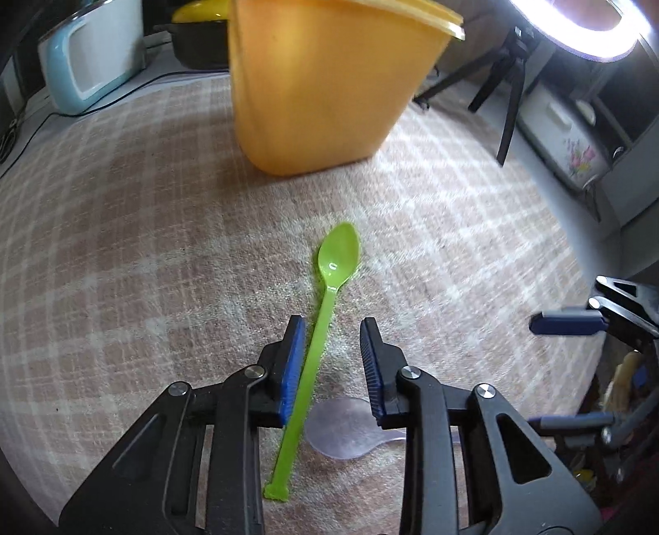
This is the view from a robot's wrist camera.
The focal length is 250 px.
From the point at (437, 205) to the green plastic spoon near (338, 259) it is 11.3 centimetres.
From the viewpoint of this photo, the green plastic spoon near (338, 259) is 15.6 centimetres away.
The yellow container near (325, 82) is at a depth of 10.8 centimetres.
The point at (123, 268) and the yellow container near (325, 82) are 16.2 centimetres apart.
In camera coordinates, the point at (437, 205) has a depth of 20.6 centimetres.
